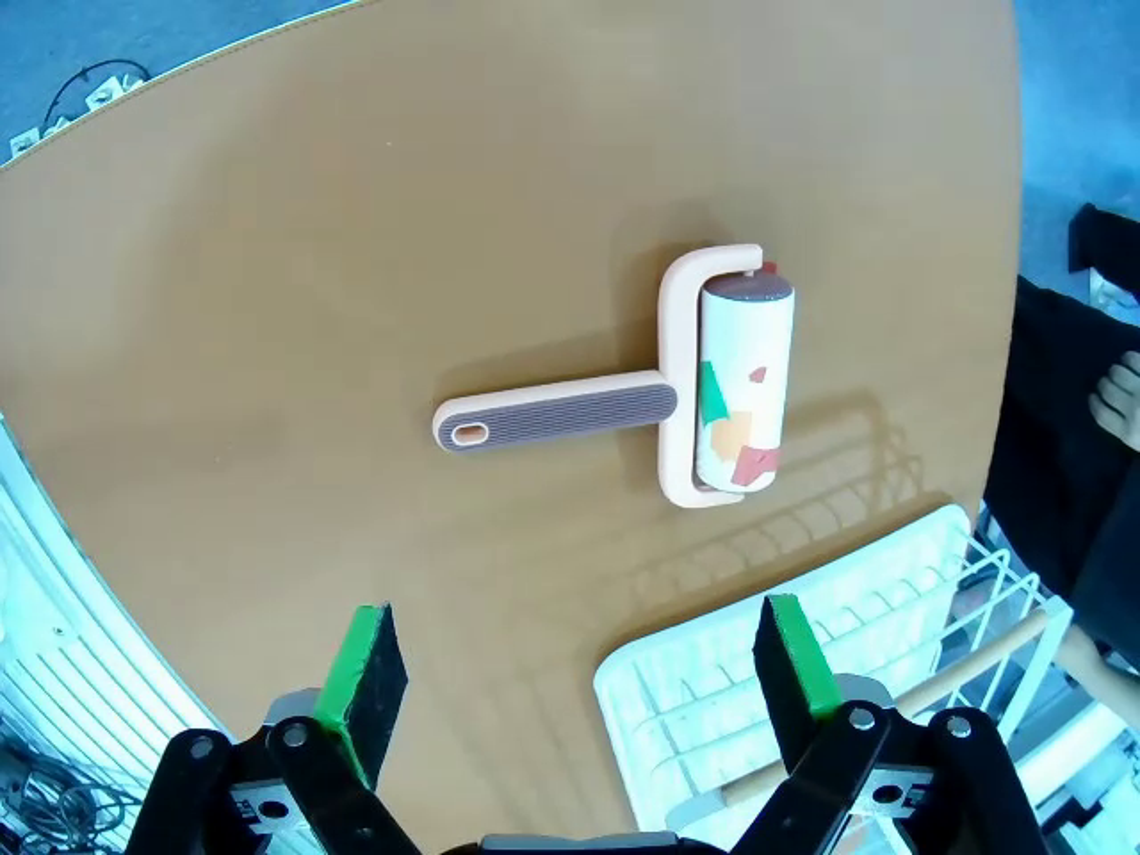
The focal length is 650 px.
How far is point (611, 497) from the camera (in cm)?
34.5
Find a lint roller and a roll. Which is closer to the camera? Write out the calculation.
Lint roller: at (715, 392), depth ≈ 29.6 cm
Roll: at (745, 310), depth ≈ 26.7 cm
Comparison: 26.7 < 29.6
Closer: roll
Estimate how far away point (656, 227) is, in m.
0.280
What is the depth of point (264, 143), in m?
0.219
